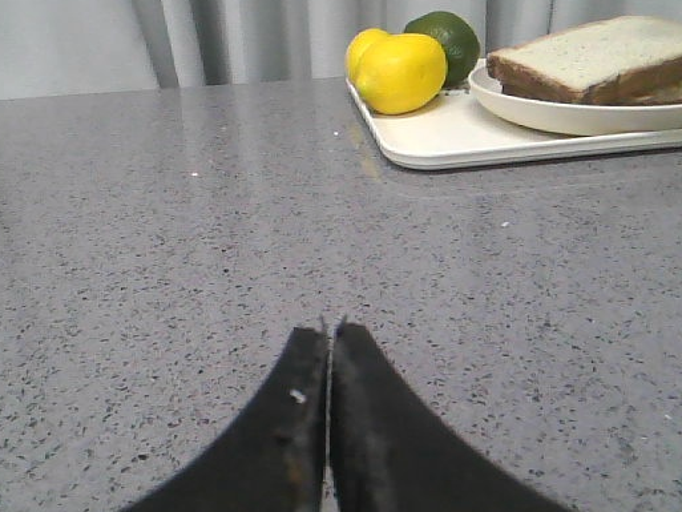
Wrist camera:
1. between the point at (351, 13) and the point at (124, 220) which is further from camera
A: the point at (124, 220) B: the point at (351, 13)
B
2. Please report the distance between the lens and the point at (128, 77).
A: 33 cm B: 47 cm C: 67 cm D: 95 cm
C
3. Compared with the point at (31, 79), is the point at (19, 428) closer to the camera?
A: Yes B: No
A
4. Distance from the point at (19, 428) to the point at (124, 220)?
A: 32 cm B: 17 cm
B
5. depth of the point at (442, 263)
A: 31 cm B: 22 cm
A
